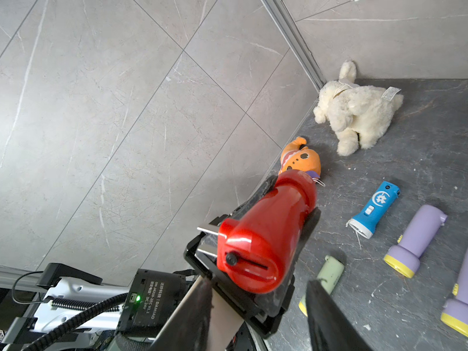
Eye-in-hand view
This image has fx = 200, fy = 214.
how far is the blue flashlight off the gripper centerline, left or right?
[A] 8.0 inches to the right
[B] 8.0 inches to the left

A

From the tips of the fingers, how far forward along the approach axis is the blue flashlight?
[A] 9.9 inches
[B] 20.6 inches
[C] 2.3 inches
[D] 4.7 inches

A

